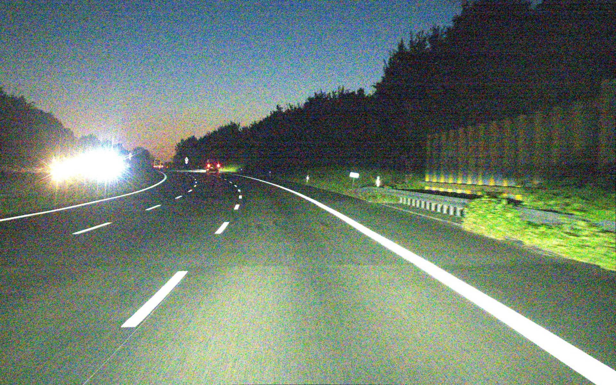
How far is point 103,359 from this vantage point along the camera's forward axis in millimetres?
9240

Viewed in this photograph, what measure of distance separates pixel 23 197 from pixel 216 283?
30.9m

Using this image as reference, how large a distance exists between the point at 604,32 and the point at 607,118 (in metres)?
5.30

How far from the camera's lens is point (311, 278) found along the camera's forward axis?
52.8 feet

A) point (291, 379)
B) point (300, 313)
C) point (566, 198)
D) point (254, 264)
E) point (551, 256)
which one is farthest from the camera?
point (566, 198)

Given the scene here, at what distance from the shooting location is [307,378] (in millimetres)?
8263

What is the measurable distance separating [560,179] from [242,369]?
59.9ft

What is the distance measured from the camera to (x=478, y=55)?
2428 inches

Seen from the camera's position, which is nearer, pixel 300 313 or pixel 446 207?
pixel 300 313

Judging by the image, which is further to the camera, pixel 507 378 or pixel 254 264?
pixel 254 264

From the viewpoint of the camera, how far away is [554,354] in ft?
30.8

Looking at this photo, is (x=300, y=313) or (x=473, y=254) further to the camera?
(x=473, y=254)

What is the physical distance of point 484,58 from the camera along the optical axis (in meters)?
61.5

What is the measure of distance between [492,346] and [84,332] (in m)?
3.86

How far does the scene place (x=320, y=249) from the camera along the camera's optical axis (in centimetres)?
2233

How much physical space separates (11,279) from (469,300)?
6.89m

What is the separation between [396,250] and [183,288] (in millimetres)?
8050

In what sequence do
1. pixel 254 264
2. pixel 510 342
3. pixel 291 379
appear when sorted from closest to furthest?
pixel 291 379 → pixel 510 342 → pixel 254 264

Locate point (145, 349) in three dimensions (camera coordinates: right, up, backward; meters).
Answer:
(-1.40, -1.40, -9.59)

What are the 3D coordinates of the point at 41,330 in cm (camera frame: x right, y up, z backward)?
(-260, -139, -1082)

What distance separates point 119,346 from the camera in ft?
32.1

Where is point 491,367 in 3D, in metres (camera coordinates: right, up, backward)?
(1.49, -1.43, -8.86)

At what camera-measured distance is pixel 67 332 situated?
10665mm
